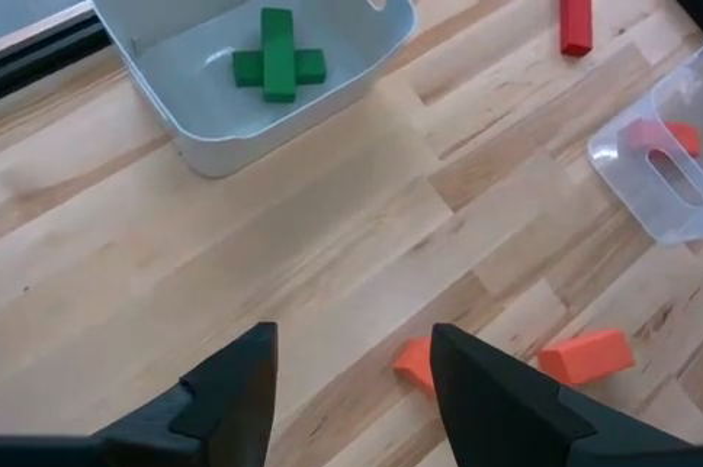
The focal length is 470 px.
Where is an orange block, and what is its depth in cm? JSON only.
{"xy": [583, 360], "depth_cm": 35.7}
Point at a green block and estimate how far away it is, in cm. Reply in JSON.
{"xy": [279, 84], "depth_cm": 36.2}
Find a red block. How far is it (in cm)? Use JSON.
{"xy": [575, 42], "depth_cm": 44.6}
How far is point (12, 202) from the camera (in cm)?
33.5
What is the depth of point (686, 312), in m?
0.419
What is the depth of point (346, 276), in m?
0.369
